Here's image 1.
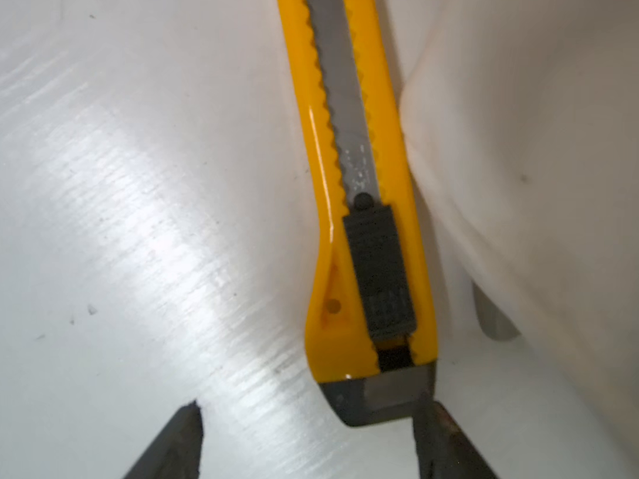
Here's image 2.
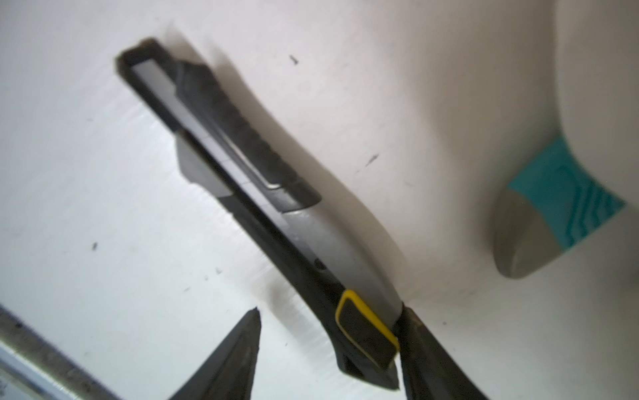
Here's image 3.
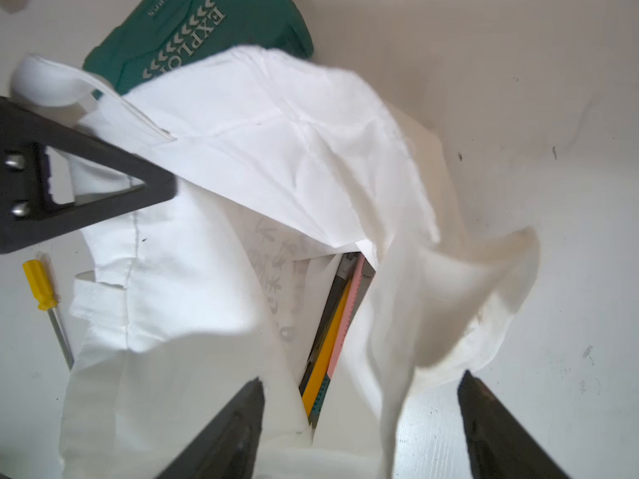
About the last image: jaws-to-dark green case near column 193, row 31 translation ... Left: 20.2 centimeters, up: 14.5 centimeters, forward: 34.3 centimeters.
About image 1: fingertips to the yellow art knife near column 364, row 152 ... Right: 1.7 centimeters, up: 5.1 centimeters, forward: 4.3 centimeters.
